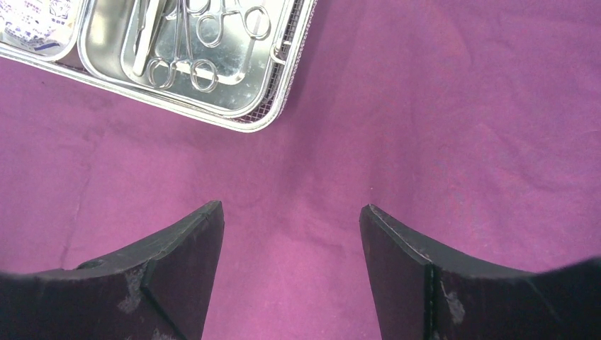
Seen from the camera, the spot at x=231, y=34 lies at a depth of twenty-eight centimetres.
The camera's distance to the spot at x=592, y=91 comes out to twenty-seven centimetres.
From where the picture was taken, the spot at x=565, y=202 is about twenty-eight centimetres away.
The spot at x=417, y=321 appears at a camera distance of eight centimetres.
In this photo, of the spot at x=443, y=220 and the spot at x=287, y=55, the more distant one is the spot at x=443, y=220.
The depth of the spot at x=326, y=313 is thirty centimetres.
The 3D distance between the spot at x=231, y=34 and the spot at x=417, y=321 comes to twenty-eight centimetres.
